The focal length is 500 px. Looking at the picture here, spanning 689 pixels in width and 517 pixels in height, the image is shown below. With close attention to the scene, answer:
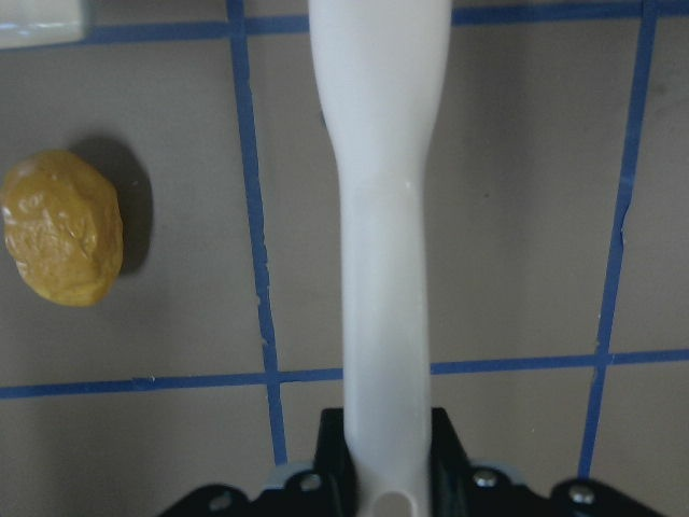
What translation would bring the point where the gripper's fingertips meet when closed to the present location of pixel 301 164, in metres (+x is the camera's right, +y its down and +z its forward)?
(-0.042, -0.119, 0.160)

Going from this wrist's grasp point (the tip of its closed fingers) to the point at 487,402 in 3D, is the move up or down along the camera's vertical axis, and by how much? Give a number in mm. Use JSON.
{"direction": "down", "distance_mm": 53}

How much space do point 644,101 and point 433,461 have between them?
0.286 metres

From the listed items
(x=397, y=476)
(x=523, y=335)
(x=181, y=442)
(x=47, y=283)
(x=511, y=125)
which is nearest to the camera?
(x=397, y=476)

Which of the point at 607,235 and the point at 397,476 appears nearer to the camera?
the point at 397,476

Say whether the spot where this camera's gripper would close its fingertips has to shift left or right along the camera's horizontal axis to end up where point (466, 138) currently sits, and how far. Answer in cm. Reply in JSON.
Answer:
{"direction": "right", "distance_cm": 6.3}

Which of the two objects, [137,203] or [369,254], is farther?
[137,203]

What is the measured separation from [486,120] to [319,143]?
0.106 metres

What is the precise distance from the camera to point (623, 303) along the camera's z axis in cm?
35.9

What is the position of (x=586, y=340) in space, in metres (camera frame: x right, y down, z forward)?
(0.174, 0.063, 0.368)

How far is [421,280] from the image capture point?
13.2 centimetres

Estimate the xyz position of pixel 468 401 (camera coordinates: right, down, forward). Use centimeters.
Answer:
(9.1, 11.2, 38.2)

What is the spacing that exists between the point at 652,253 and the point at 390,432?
0.989 ft

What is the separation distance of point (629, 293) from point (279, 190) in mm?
258

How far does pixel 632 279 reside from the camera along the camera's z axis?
353 mm

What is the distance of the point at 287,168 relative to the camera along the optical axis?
32.1 cm

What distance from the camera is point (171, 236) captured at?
1.095 ft

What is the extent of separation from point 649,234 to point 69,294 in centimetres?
37.9

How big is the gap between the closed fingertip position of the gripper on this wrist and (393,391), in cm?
4.1

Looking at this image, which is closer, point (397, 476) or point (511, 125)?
point (397, 476)

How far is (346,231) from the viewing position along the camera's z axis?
5.27 inches

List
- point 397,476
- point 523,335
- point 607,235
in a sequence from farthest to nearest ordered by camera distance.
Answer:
point 523,335 → point 607,235 → point 397,476

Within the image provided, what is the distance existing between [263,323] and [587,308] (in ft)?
0.768

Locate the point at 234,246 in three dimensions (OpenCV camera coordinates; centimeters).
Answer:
(-7.9, -0.6, 33.7)

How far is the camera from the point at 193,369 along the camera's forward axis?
0.368 m

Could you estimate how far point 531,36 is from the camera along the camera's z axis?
0.980ft

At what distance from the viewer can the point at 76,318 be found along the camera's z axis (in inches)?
13.87
